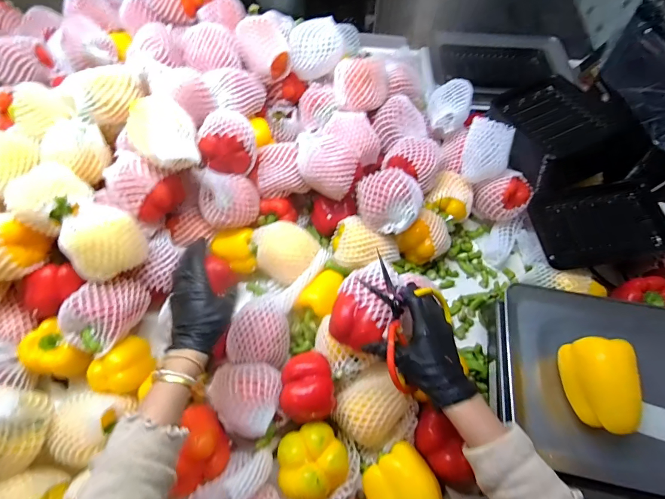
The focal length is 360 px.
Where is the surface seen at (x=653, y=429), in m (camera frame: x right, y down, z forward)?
(0.397, 0.223, 0.447)

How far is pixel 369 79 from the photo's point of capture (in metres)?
0.66

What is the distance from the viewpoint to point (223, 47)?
25.77 inches

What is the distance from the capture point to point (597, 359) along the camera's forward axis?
41.8 cm

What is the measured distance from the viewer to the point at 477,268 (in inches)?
26.60

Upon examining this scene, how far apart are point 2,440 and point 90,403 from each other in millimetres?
89

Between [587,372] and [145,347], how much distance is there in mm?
606

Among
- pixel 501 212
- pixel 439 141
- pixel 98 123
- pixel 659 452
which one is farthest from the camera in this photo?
pixel 439 141

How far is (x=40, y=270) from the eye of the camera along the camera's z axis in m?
0.54

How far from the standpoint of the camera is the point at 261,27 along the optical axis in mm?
631

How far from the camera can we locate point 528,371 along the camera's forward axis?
1.570 feet

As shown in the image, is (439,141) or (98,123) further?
(439,141)

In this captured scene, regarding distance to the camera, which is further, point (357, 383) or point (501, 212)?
point (501, 212)

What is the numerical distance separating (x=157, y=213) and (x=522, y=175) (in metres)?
0.65

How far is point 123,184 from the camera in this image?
0.56 meters

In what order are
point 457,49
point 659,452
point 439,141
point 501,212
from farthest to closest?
point 457,49 > point 439,141 > point 501,212 > point 659,452

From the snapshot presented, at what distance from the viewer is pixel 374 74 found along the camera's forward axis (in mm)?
661

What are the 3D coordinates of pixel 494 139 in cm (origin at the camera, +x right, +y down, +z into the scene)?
(28.6, -19.3, 63.6)

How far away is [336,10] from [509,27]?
1.58 m

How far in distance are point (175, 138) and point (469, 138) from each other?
0.50 metres

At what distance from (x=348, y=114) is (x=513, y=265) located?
437 mm

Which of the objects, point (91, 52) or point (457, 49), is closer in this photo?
point (91, 52)

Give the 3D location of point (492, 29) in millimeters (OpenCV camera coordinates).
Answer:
(588, -807, 1328)
